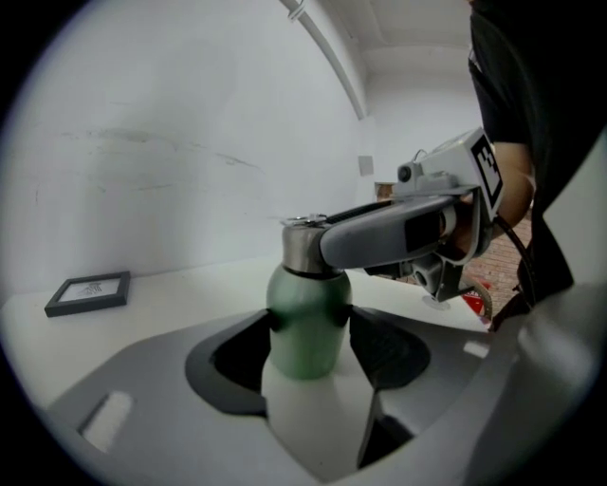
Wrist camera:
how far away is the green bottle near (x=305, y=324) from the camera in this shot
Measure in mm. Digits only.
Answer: 95
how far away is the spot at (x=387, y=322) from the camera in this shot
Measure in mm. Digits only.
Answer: 75
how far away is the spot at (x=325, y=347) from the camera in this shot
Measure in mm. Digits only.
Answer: 101
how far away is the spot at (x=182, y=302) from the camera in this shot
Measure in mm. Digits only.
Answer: 176
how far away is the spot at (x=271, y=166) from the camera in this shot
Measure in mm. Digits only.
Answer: 452
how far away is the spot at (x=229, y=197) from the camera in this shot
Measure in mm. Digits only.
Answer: 354
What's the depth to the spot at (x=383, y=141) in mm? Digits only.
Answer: 1230
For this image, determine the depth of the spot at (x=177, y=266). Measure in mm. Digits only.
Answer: 271
